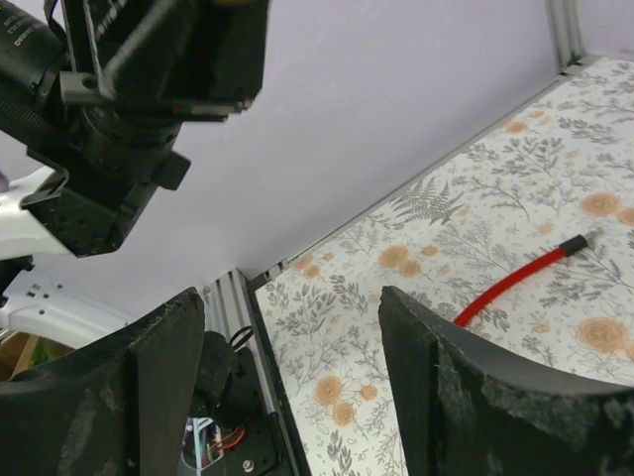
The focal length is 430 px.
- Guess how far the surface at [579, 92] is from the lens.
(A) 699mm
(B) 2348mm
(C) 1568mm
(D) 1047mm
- (A) 699mm
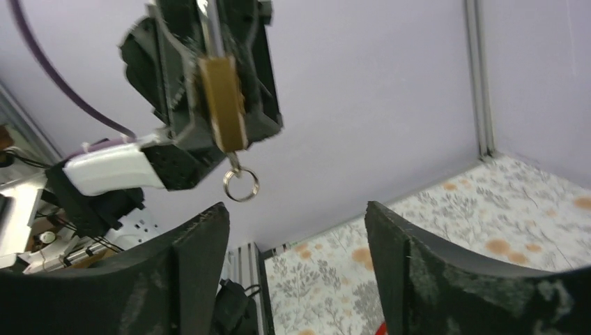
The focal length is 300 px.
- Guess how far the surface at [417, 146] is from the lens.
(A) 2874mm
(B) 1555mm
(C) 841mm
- (C) 841mm
